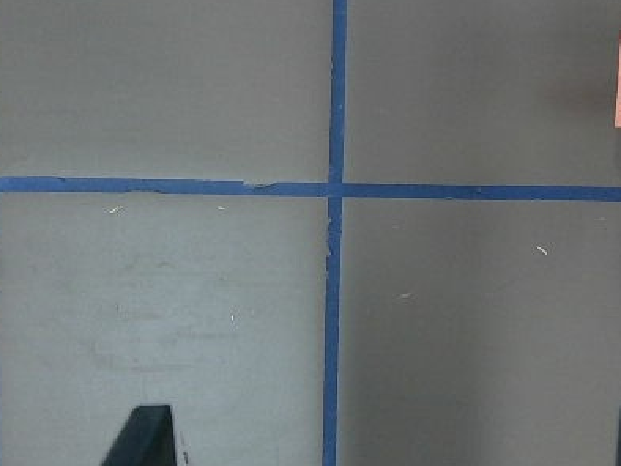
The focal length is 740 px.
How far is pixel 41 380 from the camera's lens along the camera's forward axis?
522 mm

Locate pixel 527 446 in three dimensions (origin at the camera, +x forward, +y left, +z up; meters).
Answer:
(0.521, -0.155, -0.153)

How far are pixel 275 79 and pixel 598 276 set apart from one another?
0.26 meters

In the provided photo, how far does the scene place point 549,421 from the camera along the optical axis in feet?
1.71

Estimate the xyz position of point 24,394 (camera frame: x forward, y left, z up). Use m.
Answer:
(0.523, 0.200, -0.113)

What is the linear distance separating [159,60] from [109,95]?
0.04m

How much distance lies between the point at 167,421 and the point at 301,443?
1.312 feet

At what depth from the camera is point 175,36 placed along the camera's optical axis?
1.649ft

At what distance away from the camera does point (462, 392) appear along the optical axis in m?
0.52

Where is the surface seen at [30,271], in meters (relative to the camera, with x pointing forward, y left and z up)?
(0.516, 0.192, -0.027)

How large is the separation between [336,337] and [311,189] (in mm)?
105

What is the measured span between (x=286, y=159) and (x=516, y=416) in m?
0.24

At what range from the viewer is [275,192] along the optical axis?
51.0 centimetres

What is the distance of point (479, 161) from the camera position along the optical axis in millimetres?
506

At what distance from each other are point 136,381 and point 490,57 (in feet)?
1.09

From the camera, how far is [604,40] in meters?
0.50

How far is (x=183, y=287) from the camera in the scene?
51.5cm

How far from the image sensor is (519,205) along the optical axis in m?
0.51
